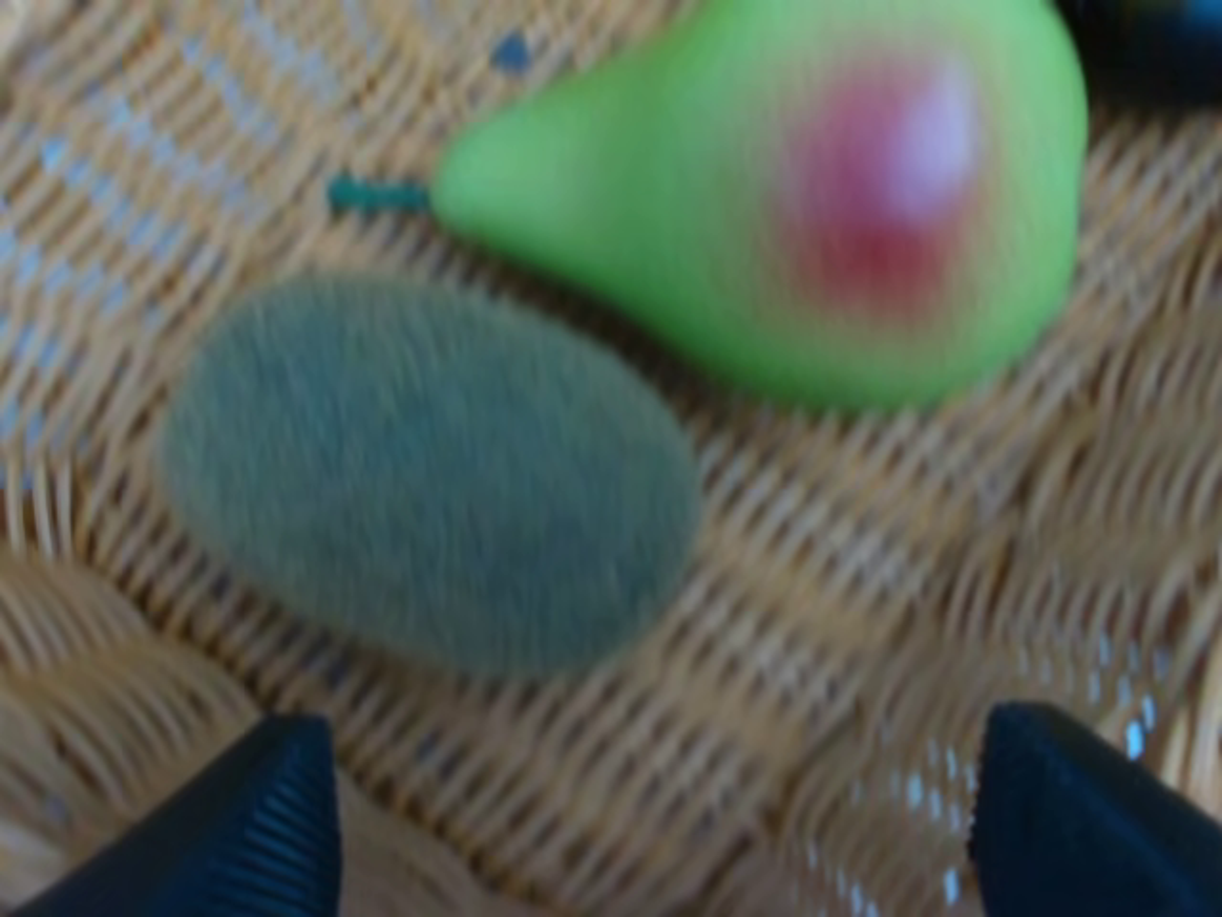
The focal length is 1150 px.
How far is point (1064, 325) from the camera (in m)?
0.21
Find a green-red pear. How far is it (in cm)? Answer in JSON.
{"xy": [783, 211], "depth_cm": 15.1}
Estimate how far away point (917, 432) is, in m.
0.20
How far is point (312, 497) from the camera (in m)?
0.15
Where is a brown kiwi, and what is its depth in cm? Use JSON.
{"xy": [430, 497], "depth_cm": 14.7}
